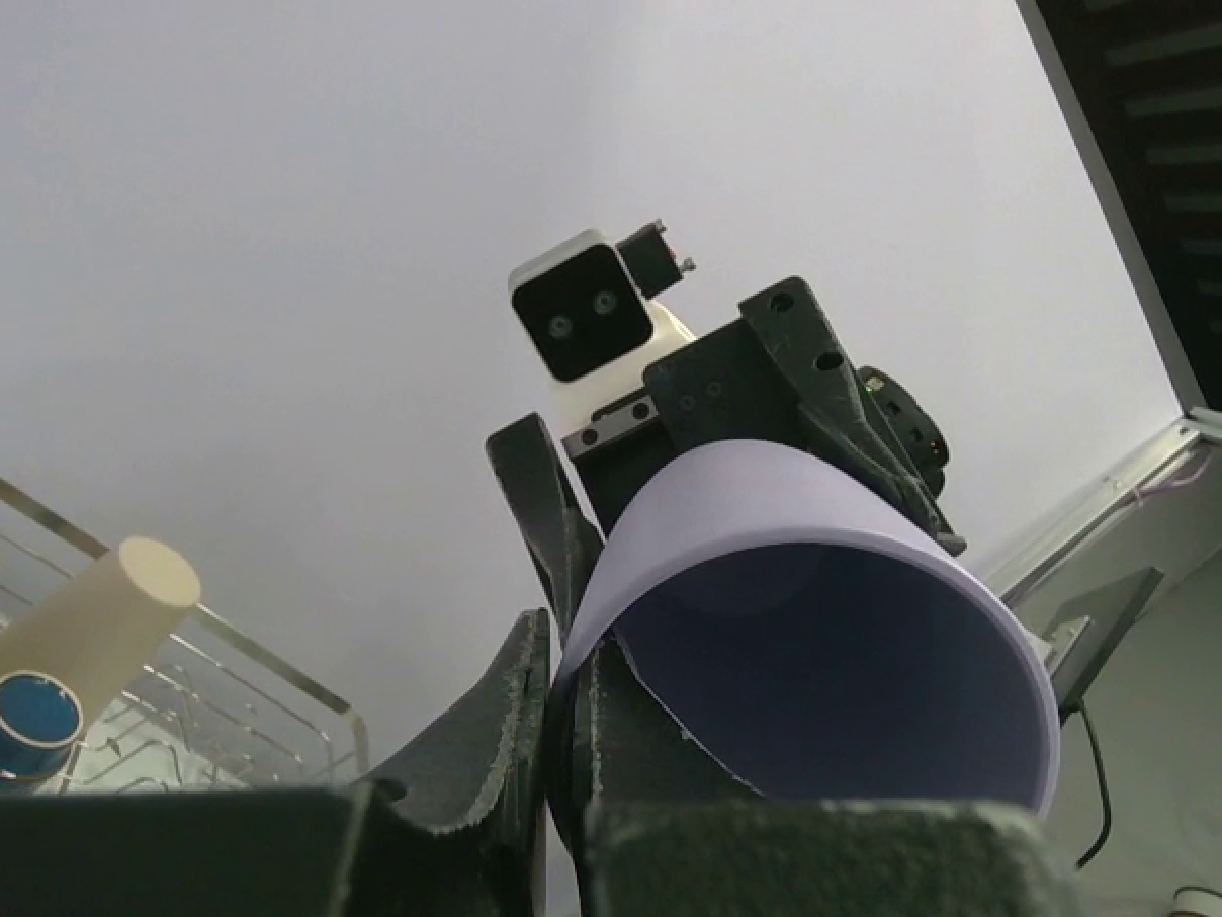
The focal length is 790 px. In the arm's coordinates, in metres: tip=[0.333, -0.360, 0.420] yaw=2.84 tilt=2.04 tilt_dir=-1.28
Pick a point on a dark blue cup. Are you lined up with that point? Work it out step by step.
Dark blue cup: at (23, 719)
Spot straight below the gripper: (574, 622)
Offset right in the image ≈ -0.110 m
Offset up in the image ≈ 0.257 m, ignoring height (the point only appears below the landing spot because of the viewpoint)
Image right, in the arm's axes = (cos(yaw), sin(yaw)) = (cos(2.84), sin(2.84)) = (-0.955, 0.297)
Image up, in the arm's axes = (-sin(yaw), cos(yaw)) = (-0.297, -0.955)
Move = offset right × image right + offset up × image up = -0.110 × (-0.955, 0.297) + 0.257 × (-0.297, -0.955) = (0.029, -0.278) m
Goal = tip + move = (0.333, -0.360) + (0.029, -0.278) = (0.362, -0.638) m
Length of the move = √(0.029² + (-0.278)²) = 0.280 m
Lined up (within 0.02 m)? 0.280 ≥ 0.02, so no
